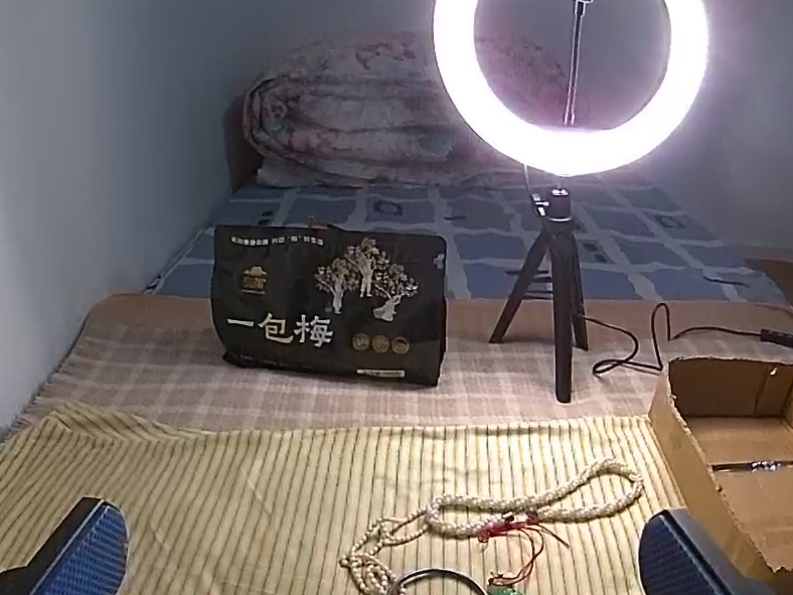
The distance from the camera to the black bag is 605 mm.
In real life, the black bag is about 239 mm long.
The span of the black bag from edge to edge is 145 mm.
